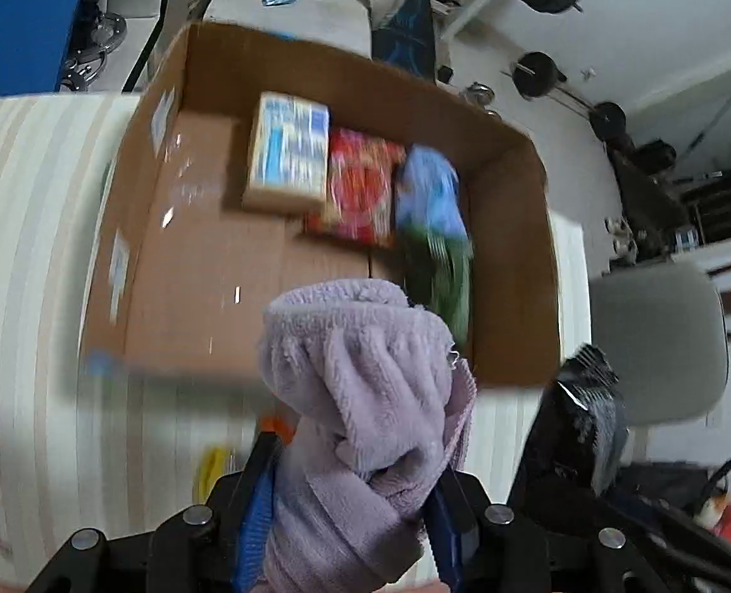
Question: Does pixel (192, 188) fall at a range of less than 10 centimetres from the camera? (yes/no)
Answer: No

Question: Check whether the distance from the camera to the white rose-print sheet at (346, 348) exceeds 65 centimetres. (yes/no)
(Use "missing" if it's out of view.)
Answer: missing

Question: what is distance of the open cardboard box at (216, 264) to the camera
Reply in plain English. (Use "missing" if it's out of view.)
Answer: Relative to the camera, the open cardboard box at (216, 264) sits at a depth of 28.9 centimetres.

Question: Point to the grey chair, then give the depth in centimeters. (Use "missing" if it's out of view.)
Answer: (659, 340), 72.5 centimetres

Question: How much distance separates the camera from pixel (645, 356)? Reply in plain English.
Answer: Pixel (645, 356) is at a depth of 75.5 centimetres.

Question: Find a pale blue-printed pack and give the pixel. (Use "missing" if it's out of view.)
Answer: (289, 153)

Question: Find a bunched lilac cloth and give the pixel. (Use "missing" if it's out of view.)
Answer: (368, 409)

